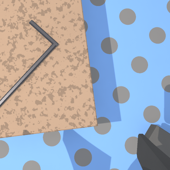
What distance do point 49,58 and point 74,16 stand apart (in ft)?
0.138

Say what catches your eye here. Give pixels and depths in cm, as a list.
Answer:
- block (167,142): 29.8 cm
- box (15,52): 20.4 cm
- hex key (29,70): 20.1 cm

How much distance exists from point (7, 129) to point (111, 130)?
14.8 cm

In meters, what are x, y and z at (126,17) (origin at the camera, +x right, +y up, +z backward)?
(0.053, 0.087, -0.325)

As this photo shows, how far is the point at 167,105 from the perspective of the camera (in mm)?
322

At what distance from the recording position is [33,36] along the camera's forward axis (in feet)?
0.681

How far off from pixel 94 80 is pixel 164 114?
0.097 metres

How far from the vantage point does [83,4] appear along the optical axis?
318mm

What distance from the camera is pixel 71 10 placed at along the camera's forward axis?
0.702ft

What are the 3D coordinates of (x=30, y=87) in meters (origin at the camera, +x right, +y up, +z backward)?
(-0.045, -0.002, -0.204)

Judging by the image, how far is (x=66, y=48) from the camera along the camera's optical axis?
0.211 meters

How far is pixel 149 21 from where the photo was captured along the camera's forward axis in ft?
1.078

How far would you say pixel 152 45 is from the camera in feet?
1.070

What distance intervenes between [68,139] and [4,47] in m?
0.146

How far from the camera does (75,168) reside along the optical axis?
0.300m
